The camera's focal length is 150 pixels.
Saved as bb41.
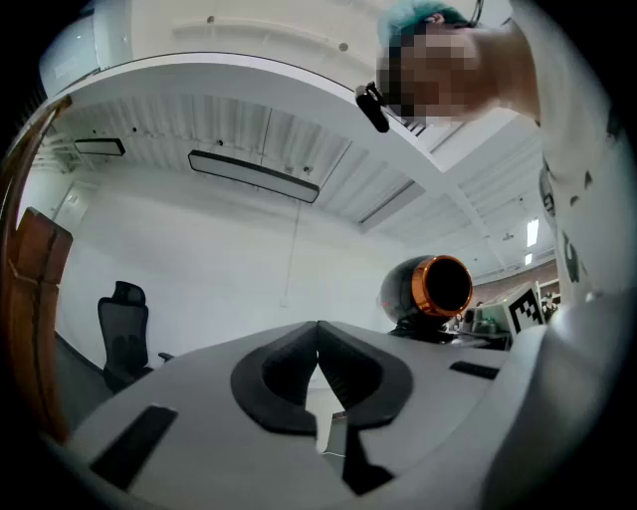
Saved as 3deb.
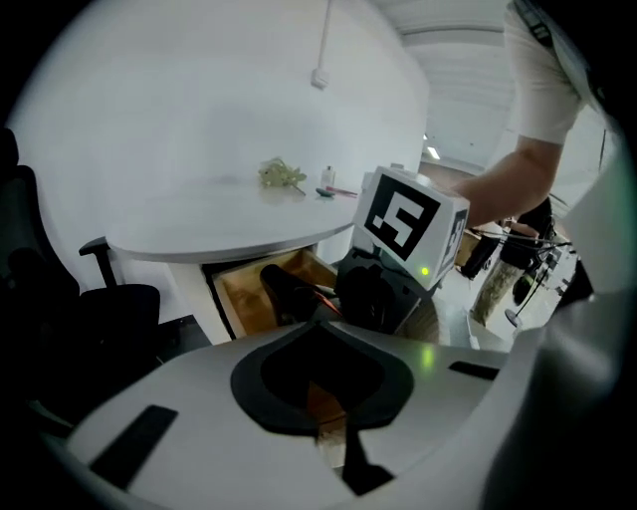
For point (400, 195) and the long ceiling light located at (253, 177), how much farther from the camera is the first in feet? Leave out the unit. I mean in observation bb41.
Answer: 1.5
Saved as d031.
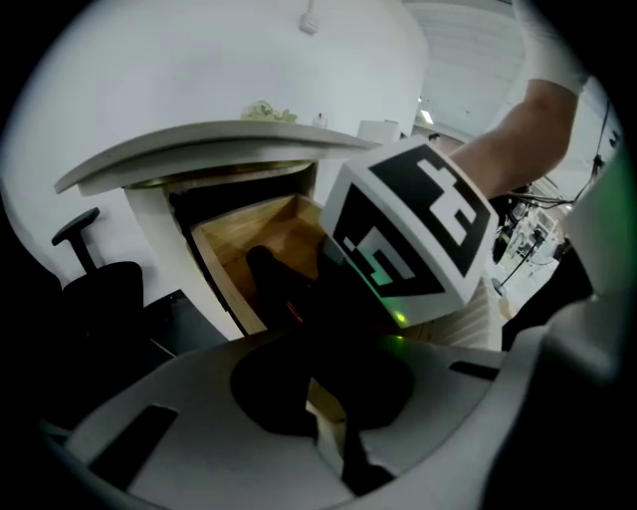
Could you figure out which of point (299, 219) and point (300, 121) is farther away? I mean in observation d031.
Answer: point (300, 121)
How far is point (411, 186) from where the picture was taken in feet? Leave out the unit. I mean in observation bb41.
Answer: 4.6
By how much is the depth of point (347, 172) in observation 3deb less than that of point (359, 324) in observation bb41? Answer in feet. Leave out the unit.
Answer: 2.6
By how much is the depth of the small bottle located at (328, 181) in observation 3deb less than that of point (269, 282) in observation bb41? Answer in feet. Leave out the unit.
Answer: 2.5
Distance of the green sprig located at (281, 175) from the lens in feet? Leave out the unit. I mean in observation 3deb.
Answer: 1.5
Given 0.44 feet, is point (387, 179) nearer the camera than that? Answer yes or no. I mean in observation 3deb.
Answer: Yes
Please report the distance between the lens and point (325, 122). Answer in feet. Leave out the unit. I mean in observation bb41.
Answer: 2.6
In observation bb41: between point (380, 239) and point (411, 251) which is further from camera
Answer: point (411, 251)
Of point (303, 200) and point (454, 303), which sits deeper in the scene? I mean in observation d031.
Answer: point (303, 200)
